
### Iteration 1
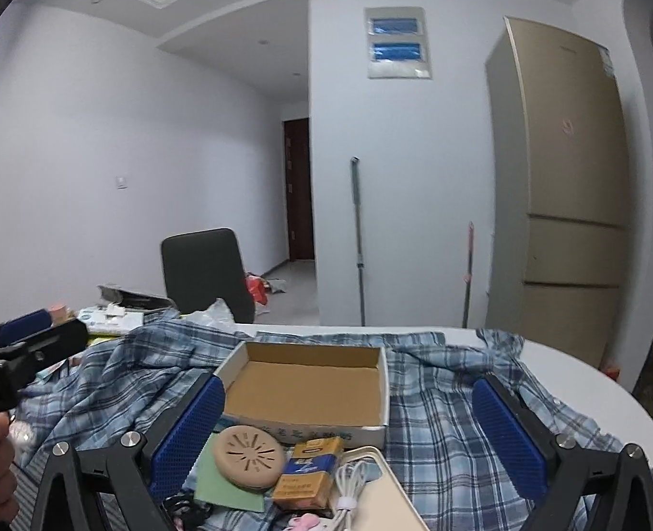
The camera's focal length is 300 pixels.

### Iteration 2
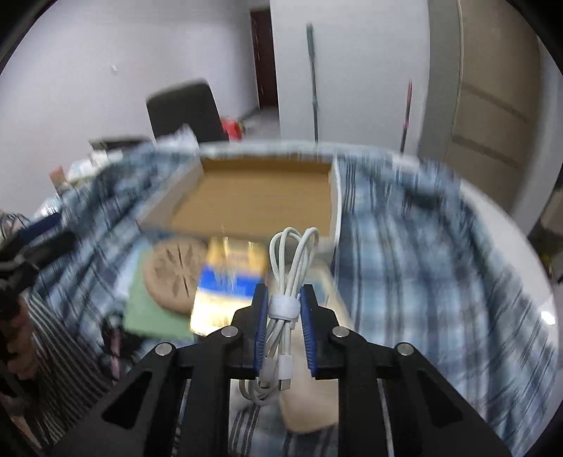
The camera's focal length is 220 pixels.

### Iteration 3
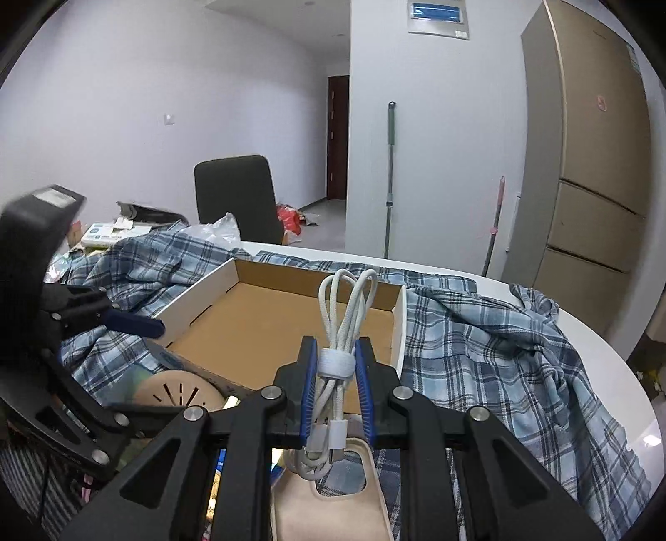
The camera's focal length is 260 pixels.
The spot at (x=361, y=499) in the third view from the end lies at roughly 0.22 m from the camera.
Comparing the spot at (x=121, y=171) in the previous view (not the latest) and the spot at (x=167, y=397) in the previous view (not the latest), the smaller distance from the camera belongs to the spot at (x=167, y=397) in the previous view (not the latest).
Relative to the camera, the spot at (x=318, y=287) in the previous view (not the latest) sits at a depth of 0.20 m.
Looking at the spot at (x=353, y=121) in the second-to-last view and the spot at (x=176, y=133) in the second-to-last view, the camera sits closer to the spot at (x=176, y=133) in the second-to-last view.
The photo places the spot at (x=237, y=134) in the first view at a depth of 2.95 m.
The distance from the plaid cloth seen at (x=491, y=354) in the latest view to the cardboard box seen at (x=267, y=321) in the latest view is 0.27 m.
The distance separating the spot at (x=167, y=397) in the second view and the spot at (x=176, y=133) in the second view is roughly 1.17 m.
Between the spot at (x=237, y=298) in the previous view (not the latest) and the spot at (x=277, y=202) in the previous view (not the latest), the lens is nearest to the spot at (x=237, y=298) in the previous view (not the latest).
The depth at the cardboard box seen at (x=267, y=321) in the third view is 0.29 m.
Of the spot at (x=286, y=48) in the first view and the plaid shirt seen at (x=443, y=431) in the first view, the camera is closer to the plaid shirt seen at (x=443, y=431) in the first view.
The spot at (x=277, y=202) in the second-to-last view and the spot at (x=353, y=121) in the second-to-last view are 1.18 m apart.
